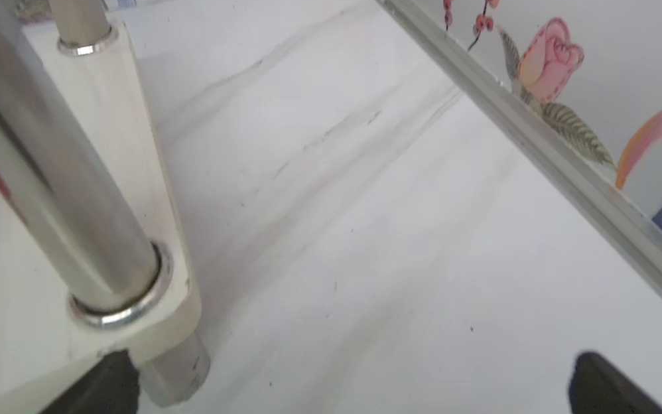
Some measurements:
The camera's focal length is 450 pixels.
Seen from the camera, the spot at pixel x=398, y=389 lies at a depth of 20 centimetres.
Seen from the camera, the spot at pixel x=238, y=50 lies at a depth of 35 centimetres.
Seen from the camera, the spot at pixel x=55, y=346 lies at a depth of 14 centimetres.
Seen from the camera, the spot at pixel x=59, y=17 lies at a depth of 23 centimetres.
